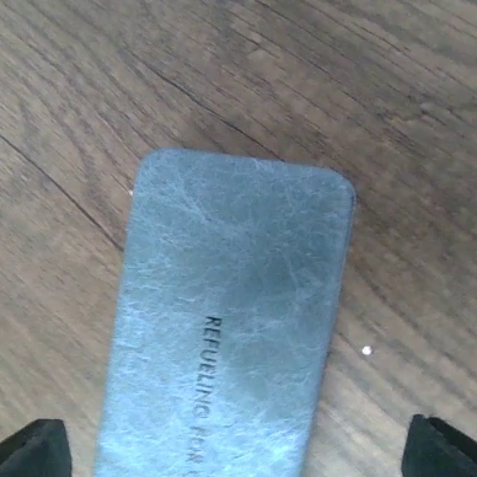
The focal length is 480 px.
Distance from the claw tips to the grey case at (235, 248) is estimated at 6.1 cm.
